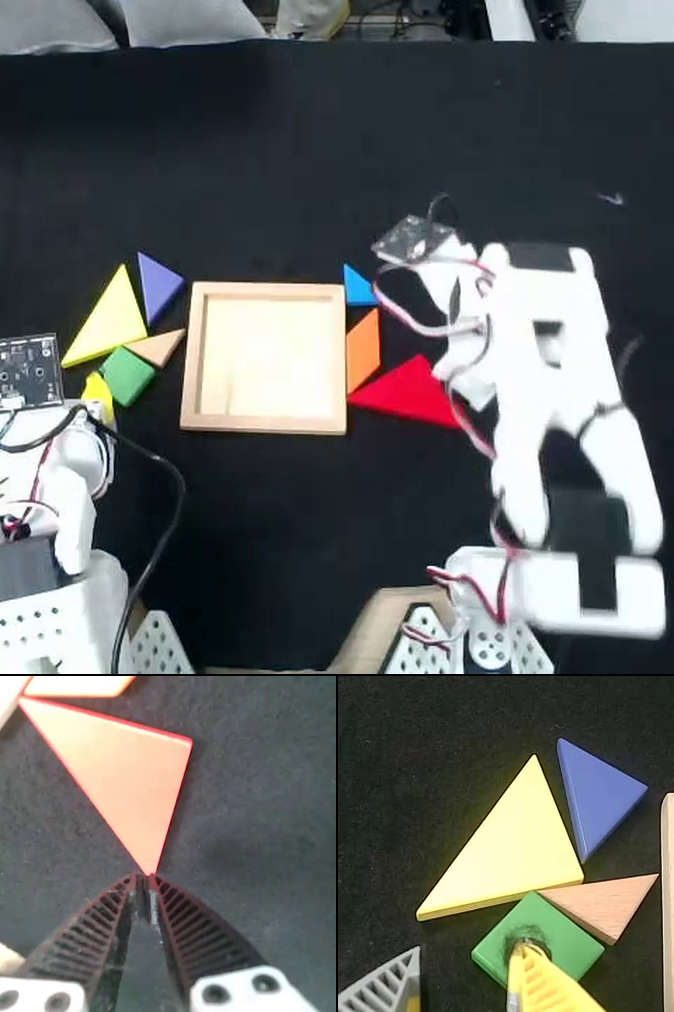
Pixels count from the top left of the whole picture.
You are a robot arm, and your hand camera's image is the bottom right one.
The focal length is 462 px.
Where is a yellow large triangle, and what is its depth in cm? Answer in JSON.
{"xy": [509, 845], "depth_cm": 19.0}
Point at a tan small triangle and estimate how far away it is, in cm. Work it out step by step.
Location: (605, 904)
Endpoints: (597, 881), (606, 943)
Size in the image = sqrt((606 - 597)^2 + (943 - 881)^2) = 63 px
Real size ≈ 2.4 cm
Distance = focal length * real size / size in the image = 462 * 2.4 / 63 = 17.6 cm
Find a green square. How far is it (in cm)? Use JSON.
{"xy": [550, 939], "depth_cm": 16.9}
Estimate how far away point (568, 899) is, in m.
0.178
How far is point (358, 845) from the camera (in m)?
0.203
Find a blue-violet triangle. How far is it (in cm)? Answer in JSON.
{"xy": [595, 792], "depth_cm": 20.1}
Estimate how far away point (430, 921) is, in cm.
18.3
